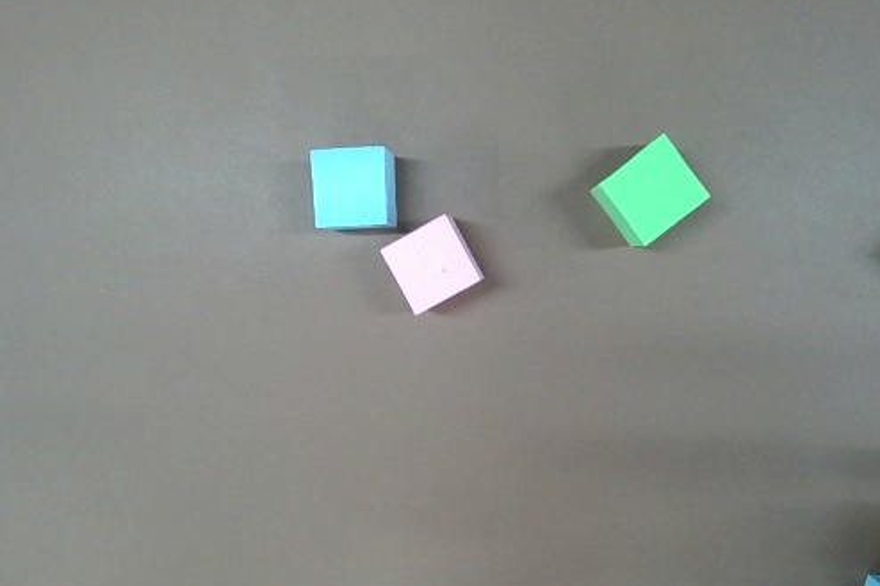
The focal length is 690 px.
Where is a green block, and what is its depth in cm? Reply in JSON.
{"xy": [654, 191], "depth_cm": 52.6}
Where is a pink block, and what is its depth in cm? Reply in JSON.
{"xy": [433, 266], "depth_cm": 55.5}
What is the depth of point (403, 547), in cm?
67.3
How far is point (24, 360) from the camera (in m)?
0.671
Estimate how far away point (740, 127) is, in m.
0.568
